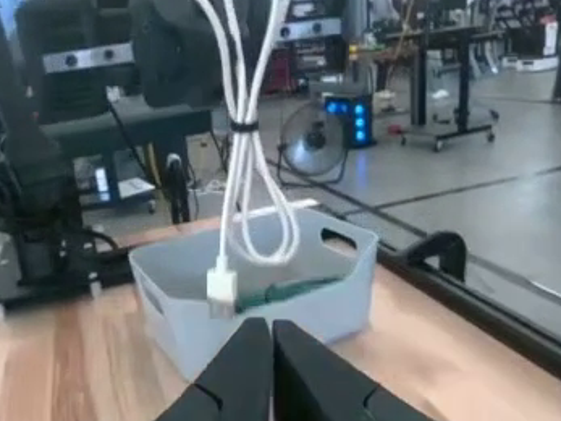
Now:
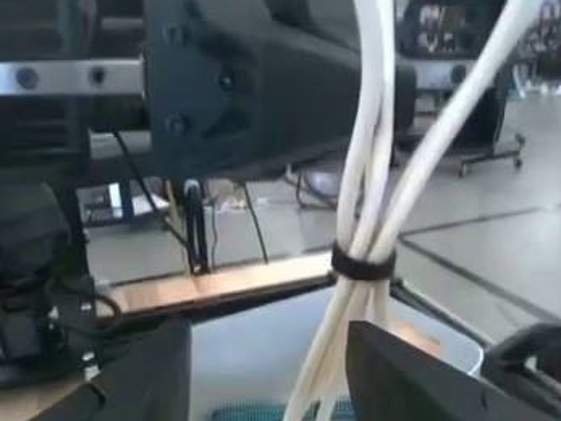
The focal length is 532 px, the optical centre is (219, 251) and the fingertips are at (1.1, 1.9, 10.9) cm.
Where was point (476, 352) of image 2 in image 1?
[372, 238]
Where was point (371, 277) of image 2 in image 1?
[247, 130]
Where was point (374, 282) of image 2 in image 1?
[249, 132]
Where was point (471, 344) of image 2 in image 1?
[373, 234]
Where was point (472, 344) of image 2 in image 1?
[374, 234]
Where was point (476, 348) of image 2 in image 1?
[373, 236]
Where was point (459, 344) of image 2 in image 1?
[363, 235]
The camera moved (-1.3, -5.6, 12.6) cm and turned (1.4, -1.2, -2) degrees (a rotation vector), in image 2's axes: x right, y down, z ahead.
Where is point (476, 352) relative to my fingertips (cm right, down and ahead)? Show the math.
Same point in image 1: (372, 238)
Lens distortion: small
Corrected for the turn = (372, 238) rotated by (-1.4, 1.2, 2) degrees = (384, 257)
Parallax in y = 257 − 352 = -95 px
Pixels from centre = 257 − 251 = 6 px
Depth = (focal length × move down − pixels from centre × move ahead) ÷ parallax = (532 × (-5.6) − 6 × 12.6) ÷ (-95) = (-2979.2 − 75.6) ÷ (-95) = -3054.8 ÷ (-95) = 32.2 cm
Right of the camera ≈ 15.7 cm
Down from the camera ≈ 6.2 cm
From the fingertips = (right, down, depth) − fingertips = (15.7, 6.2, 32.2) − (1.1, 1.9, 10.9) = (14.6, 4.3, 21.3) cm
Between the fingers? no
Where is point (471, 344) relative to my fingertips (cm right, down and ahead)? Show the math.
Same point in image 1: (373, 234)
Lens distortion: small
Corrected for the turn = (373, 234) rotated by (-1.4, 1.2, 2) degrees = (385, 253)
Parallax in y = 253 − 344 = -91 px
Pixels from centre = 253 − 251 = 2 px
Depth = (focal length × move down − pixels from centre × move ahead) ÷ parallax = (532 × (-5.6) − 2 × 12.6) ÷ (-91) = (-2979.2 − 25.2) ÷ (-91) = -3004.4 ÷ (-91) = 33.0 cm
Right of the camera = (x − centre x) × depth ÷ focal length = (471 − 219) × 33.0 ÷ 532 = 15.6 cm
Down from the camera = (y − centre y) × depth ÷ focal length = (344 − 251) × 33.0 ÷ 532 = 5.8 cm
From the fingertips = (right, down, depth) − fingertips = (15.6, 5.8, 33.0) − (1.1, 1.9, 10.9) = (14.5, 3.9, 22.1) cm
Between the fingers? no
